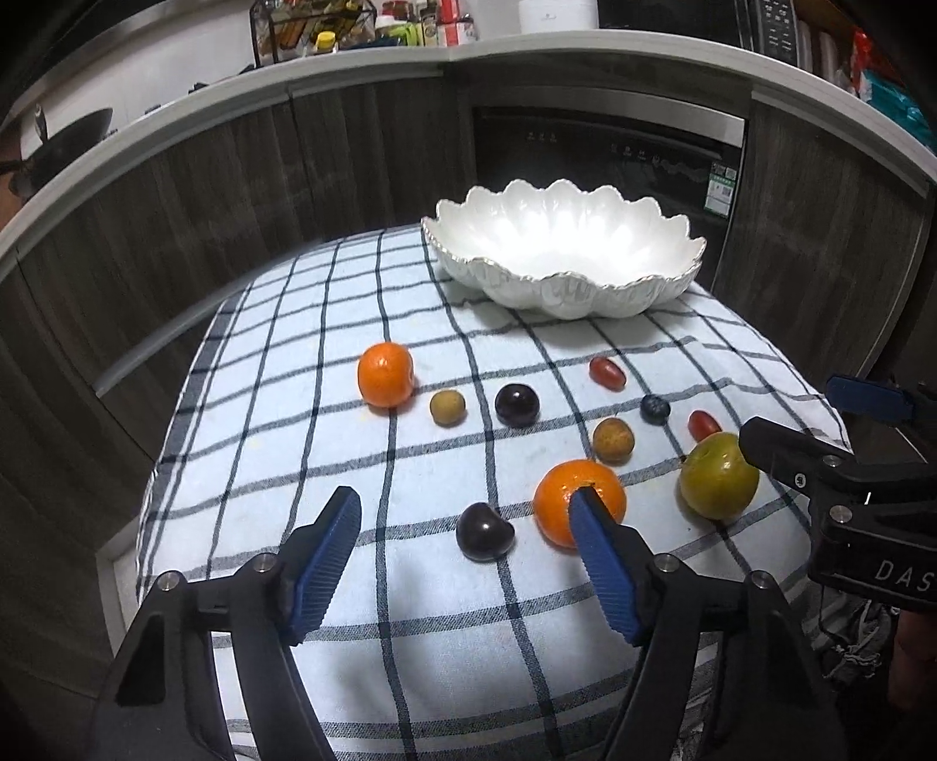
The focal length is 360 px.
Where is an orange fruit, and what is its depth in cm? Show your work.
Pixel: (385, 368)
Endpoints: (385, 342), (385, 407)
Span in the image = 407 - 342 = 65 px
True span ≈ 4.4 cm
Depth = focal length · true span / span in the image = 360 · 4.4 / 65 = 24.4 cm
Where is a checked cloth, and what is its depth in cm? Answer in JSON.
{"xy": [437, 654], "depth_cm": 13.7}
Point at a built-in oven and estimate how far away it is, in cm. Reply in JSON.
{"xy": [674, 151], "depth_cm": 40.2}
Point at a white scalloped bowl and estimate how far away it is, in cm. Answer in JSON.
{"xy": [567, 252], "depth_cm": 39.2}
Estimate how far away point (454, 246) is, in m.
0.362
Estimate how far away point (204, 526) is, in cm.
18.6
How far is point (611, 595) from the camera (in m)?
0.075
